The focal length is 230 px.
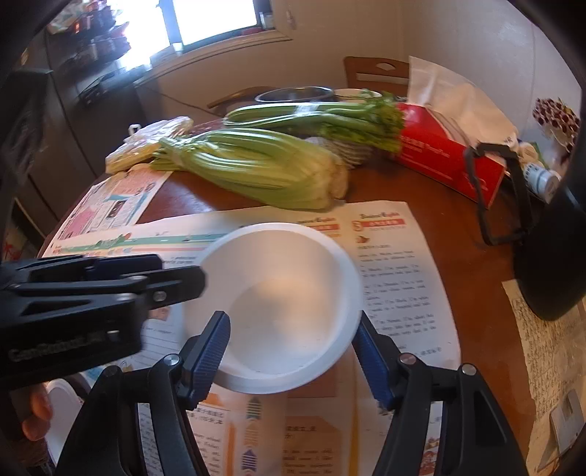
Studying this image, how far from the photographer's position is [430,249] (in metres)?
0.182

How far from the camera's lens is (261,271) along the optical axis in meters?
0.161

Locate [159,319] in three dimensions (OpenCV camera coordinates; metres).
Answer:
(-0.116, 0.056, 0.169)

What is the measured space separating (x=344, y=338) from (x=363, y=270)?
0.093m

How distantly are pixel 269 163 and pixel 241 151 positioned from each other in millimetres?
55

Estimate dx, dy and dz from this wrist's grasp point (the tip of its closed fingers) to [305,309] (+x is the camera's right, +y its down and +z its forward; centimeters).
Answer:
(0.9, 0.0, 2.0)

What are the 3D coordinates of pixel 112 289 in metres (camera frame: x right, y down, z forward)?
(-0.067, 0.013, 0.065)

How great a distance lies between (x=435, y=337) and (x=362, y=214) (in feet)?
0.455

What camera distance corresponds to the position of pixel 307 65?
84.7 cm

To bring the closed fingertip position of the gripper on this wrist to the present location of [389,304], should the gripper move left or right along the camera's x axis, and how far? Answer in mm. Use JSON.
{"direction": "right", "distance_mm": 74}

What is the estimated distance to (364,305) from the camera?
15.9 cm

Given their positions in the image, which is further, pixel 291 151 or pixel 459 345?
pixel 291 151

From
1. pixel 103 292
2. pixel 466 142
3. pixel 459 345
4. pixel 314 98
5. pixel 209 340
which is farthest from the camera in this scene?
pixel 314 98

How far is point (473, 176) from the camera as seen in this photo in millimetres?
144

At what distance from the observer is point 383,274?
0.569 ft

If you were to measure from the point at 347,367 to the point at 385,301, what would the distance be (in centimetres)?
5.8

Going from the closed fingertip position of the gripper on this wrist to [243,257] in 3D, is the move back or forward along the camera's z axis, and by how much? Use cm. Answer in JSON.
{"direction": "forward", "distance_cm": 2.5}

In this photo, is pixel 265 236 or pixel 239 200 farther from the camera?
pixel 239 200

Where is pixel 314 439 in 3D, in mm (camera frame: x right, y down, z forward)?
(14, 113, 104)

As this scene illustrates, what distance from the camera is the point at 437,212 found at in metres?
0.209

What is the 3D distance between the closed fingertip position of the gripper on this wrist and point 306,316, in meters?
0.020

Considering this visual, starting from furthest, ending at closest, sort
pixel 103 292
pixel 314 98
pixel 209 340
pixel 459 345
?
pixel 314 98
pixel 459 345
pixel 209 340
pixel 103 292

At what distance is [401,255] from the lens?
183 millimetres

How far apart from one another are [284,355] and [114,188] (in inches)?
19.25

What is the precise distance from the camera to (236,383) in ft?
0.290

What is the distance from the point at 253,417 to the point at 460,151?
321 mm

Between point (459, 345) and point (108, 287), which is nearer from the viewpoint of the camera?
point (108, 287)
